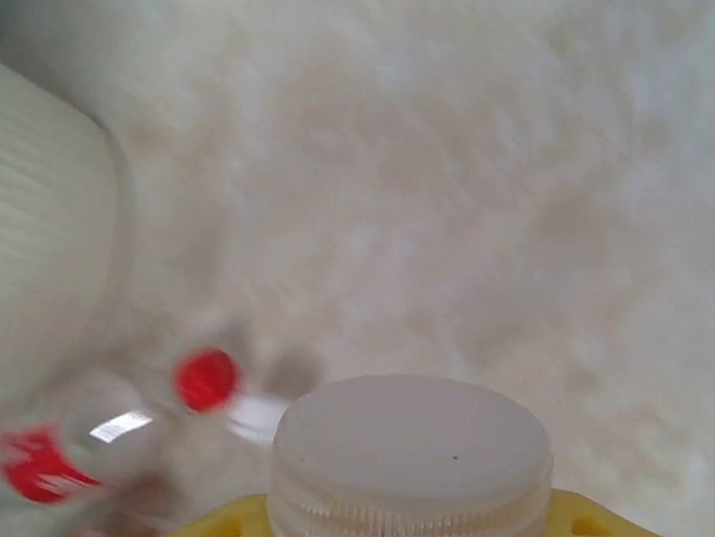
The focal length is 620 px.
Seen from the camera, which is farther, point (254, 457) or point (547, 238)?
point (254, 457)

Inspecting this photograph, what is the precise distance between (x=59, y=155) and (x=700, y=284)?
13.81 inches

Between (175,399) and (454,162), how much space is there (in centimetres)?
20.4

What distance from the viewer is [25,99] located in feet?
1.252

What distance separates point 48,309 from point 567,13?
0.326 meters

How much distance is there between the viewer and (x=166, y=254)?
1.279 ft

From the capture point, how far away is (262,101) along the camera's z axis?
1.247 ft

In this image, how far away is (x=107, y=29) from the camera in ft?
1.558

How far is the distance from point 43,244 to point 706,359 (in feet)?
1.111

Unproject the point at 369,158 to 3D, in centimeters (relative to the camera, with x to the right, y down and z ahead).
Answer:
(0.7, -5.8, 33.2)

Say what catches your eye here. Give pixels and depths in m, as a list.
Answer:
- red-capped bottle (96, 443): 0.313 m

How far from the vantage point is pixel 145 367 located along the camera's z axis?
37.7 centimetres

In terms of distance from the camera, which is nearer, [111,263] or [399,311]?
[399,311]

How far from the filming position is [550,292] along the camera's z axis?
0.267 metres

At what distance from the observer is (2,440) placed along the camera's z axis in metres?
0.325

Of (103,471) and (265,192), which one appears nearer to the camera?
(103,471)

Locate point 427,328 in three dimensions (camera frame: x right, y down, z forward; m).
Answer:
(0.033, 0.029, 0.292)

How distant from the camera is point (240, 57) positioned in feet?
1.309
